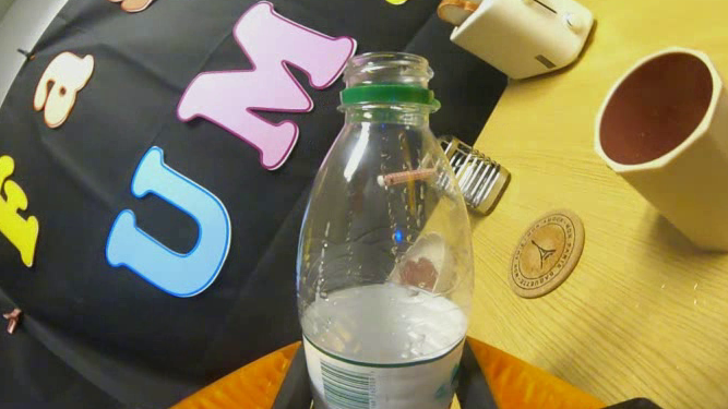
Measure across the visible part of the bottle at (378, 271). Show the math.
Actual size ≈ 5.6 cm
Edges: (297, 271), (472, 271)
Apparent size = 472 − 297 = 175 px
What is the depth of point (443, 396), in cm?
11.0
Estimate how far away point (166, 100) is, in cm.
64.5
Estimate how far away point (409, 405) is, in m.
0.102
